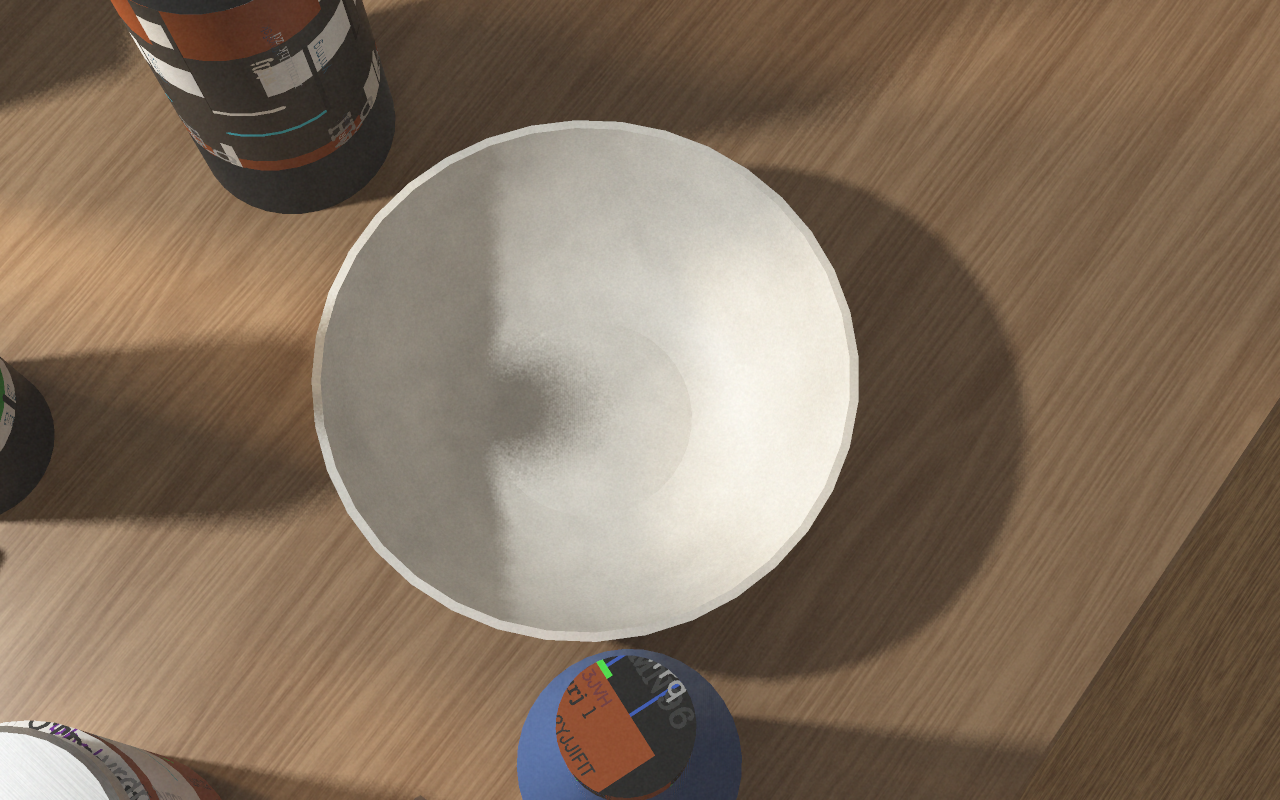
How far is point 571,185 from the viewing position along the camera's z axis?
60.4 centimetres

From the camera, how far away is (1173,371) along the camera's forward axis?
2.036 ft

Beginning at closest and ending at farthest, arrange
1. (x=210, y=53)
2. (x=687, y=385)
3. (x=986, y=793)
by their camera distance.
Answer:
1. (x=210, y=53)
2. (x=986, y=793)
3. (x=687, y=385)

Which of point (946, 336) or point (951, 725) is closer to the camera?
point (951, 725)

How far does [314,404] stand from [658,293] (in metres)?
0.14

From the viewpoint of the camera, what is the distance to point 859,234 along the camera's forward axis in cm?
63.6

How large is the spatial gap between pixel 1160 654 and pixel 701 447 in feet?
2.58

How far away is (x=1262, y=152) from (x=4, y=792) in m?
0.50

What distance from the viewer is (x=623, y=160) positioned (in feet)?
1.95

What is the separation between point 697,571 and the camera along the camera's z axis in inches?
22.49

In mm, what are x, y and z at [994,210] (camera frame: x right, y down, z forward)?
(136, -73, 639)

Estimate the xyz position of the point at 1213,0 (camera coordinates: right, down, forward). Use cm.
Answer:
(22.9, -15.9, 66.5)

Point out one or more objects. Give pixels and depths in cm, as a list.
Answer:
- bottle (629, 733): 35.5 cm

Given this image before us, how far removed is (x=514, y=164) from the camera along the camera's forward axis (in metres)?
0.59

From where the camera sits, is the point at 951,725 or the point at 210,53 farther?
the point at 951,725

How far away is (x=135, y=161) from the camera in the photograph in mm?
646

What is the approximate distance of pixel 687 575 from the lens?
57.2 centimetres

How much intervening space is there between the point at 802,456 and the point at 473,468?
120 mm
